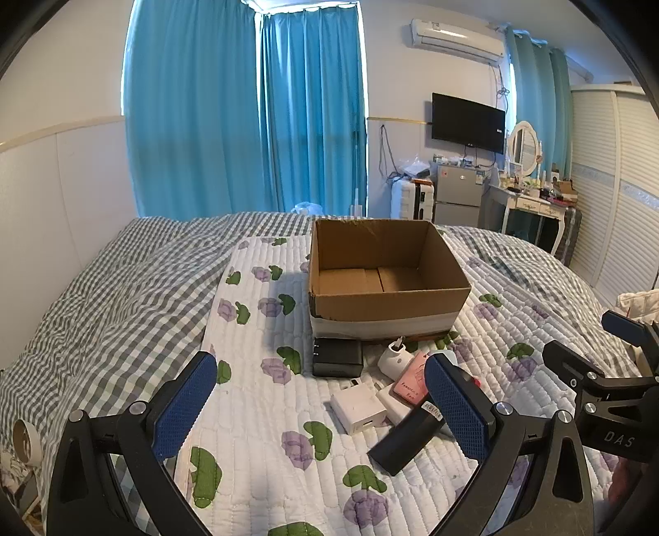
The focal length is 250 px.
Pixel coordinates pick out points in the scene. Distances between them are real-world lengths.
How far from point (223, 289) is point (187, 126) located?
1.218 m

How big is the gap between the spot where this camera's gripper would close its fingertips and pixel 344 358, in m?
0.194

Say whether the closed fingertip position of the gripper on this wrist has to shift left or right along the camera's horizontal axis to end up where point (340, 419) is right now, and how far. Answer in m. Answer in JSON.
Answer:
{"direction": "right", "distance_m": 0.023}

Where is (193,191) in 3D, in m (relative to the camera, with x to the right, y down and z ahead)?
(-0.703, -0.508, 1.231)

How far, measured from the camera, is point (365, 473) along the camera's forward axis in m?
0.198

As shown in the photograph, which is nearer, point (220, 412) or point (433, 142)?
point (220, 412)

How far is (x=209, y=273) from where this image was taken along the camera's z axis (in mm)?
390

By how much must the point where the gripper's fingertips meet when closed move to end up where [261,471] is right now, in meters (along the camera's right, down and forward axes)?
(-0.048, 0.121, 0.032)

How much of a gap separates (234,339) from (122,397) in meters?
0.172

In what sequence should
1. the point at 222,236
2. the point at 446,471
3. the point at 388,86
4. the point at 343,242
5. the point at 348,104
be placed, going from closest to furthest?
the point at 446,471 < the point at 343,242 < the point at 222,236 < the point at 388,86 < the point at 348,104

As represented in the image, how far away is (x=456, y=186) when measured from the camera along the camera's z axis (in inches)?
63.06

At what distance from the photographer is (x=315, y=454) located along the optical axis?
21.7 centimetres

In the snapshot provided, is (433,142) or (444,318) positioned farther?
(433,142)

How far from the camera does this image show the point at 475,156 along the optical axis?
171.9 cm

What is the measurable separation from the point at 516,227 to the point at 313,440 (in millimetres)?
2488

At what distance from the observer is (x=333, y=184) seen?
2203 mm

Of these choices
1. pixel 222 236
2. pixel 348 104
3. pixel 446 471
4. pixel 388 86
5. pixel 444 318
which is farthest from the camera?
pixel 348 104

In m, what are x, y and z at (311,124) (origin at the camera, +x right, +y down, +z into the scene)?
(-0.070, -1.403, 1.949)

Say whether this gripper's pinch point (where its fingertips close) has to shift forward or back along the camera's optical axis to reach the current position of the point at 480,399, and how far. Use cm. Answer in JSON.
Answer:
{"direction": "back", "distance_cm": 6.5}

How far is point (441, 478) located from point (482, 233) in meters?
0.632

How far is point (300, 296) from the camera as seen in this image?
43.9 cm

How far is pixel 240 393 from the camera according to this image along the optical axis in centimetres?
23.6

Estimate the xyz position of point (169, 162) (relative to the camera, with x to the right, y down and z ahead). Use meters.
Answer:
(-0.752, -0.600, 1.007)

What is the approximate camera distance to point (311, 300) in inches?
11.77

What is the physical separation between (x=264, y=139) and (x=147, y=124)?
135.8 cm

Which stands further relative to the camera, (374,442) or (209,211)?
(209,211)

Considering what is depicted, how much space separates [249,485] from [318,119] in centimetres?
239.8
